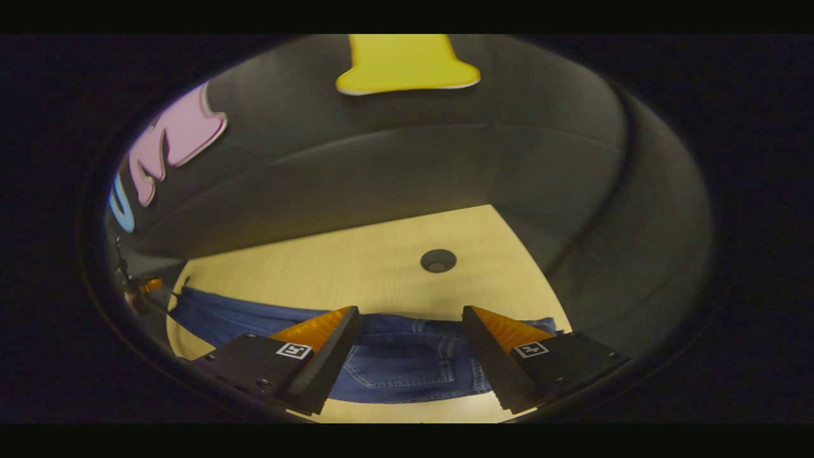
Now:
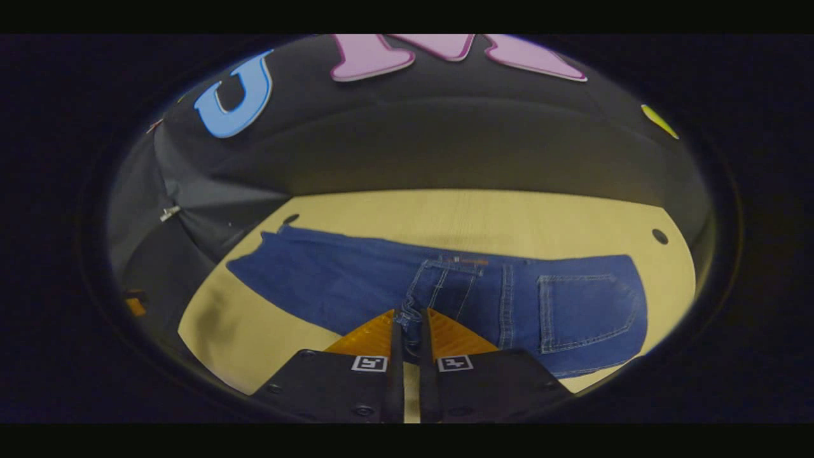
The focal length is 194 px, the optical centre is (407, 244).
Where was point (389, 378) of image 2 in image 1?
on the gripper
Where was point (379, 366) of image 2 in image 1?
on the gripper
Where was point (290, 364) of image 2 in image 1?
on the gripper
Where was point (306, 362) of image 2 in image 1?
on the gripper
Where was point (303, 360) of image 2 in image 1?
on the gripper
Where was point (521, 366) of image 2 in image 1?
on the gripper
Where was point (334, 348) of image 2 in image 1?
on the gripper
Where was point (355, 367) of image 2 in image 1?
on the gripper
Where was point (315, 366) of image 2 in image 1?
on the gripper
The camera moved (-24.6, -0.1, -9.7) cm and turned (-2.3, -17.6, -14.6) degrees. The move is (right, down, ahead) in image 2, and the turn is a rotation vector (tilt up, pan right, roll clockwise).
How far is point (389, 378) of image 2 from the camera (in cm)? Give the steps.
Same point in image 1: it moves with the camera, so can't triangulate
Depth ≈ 5.6 cm
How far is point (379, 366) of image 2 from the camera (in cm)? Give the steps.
Same point in image 1: it moves with the camera, so can't triangulate
Depth ≈ 6.4 cm
